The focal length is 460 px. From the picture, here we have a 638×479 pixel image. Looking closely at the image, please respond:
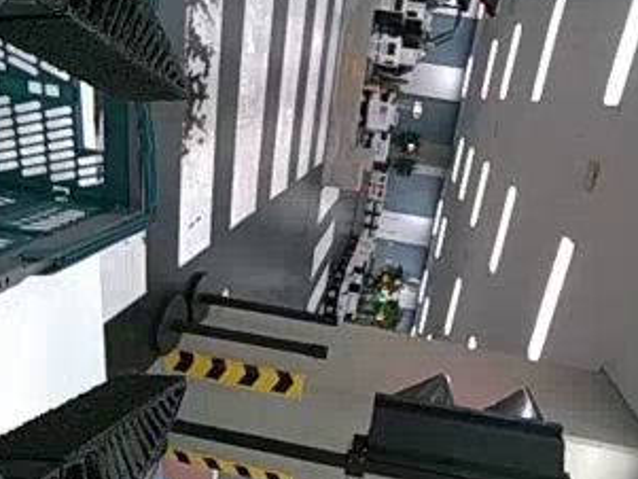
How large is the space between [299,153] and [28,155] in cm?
464.6

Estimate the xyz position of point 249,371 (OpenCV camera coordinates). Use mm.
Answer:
(-375, 726, 2561)

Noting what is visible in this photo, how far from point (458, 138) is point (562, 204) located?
9.578 metres

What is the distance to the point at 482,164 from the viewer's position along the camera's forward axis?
28.580 ft

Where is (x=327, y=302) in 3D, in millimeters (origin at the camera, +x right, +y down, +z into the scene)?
(196, 1277, 9428)

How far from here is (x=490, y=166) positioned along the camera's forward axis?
7931 mm

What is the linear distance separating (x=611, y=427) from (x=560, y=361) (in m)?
1.294

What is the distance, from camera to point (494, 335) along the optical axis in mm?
5661

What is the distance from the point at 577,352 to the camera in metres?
3.342

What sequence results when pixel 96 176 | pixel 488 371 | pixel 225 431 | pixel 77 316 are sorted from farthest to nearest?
pixel 488 371 → pixel 225 431 → pixel 77 316 → pixel 96 176

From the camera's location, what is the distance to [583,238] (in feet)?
11.883

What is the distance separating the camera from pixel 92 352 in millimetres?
640

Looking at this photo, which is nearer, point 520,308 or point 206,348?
point 206,348

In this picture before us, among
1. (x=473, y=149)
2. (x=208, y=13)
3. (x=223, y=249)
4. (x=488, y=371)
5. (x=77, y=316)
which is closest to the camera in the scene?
(x=77, y=316)

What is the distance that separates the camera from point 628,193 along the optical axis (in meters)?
3.026

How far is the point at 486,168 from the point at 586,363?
223.64 inches

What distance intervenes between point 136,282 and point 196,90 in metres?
1.016

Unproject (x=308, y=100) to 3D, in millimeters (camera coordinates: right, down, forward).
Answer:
(-101, -1475, 4895)

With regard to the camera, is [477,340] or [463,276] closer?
[477,340]

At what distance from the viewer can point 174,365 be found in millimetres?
2630

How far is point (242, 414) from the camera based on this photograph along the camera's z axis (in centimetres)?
261.2

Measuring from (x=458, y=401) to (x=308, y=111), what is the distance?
11.449 feet

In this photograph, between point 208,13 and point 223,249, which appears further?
point 223,249
